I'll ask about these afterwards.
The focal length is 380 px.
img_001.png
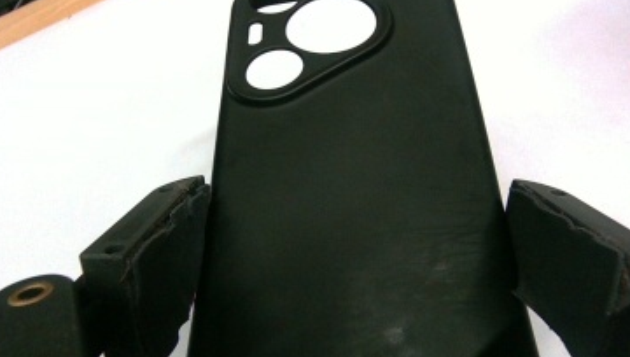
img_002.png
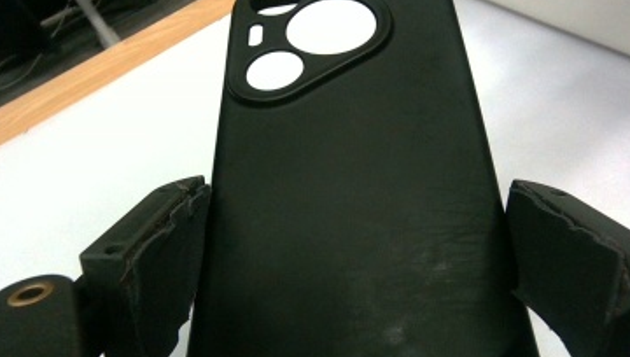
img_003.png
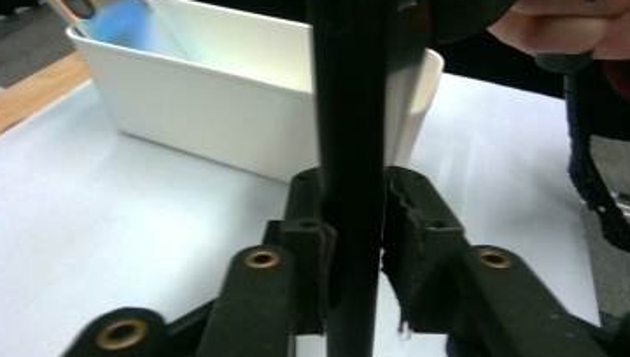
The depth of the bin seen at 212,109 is 27.8 cm.
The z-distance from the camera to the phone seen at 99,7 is 30.0 cm.
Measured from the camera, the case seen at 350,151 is 7.3 cm away.
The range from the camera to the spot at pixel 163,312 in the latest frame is 22.8 cm.
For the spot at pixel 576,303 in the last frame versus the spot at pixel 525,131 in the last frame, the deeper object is the spot at pixel 525,131 in the last frame.
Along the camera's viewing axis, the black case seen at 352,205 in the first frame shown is 8.1 cm out.
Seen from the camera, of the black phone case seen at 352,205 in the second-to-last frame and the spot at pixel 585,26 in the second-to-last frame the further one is the spot at pixel 585,26 in the second-to-last frame.
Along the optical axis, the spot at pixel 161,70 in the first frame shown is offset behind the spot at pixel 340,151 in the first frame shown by 16.6 cm.
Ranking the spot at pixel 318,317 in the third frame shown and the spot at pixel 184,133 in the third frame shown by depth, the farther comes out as the spot at pixel 184,133 in the third frame shown.
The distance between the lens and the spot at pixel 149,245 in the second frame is 6.5 cm.
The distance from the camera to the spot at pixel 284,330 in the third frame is 5.5 cm.
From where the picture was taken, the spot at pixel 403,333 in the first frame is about 6.9 cm away.
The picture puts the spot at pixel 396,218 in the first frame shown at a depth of 8.0 cm.
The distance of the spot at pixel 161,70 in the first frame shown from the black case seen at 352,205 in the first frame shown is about 21.8 cm.
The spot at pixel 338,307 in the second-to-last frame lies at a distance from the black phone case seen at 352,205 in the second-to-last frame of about 2.2 cm.
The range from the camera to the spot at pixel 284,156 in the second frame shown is 8.9 cm.
